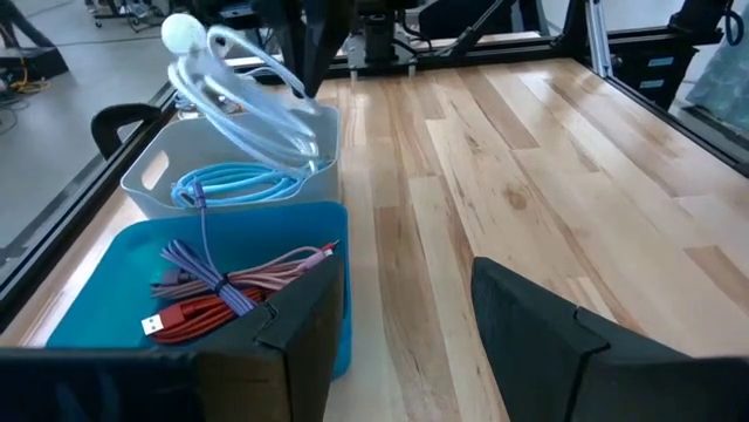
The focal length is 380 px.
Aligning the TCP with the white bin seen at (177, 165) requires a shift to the left.
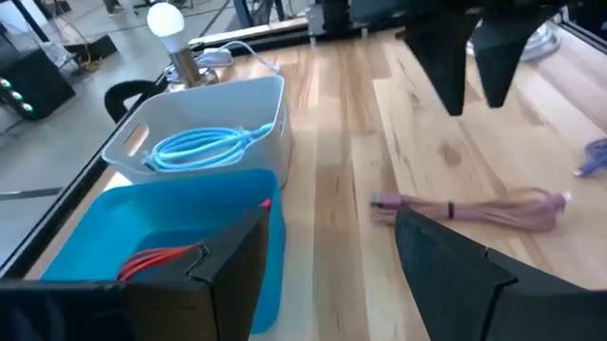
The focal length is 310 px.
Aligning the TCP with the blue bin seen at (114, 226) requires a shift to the left.
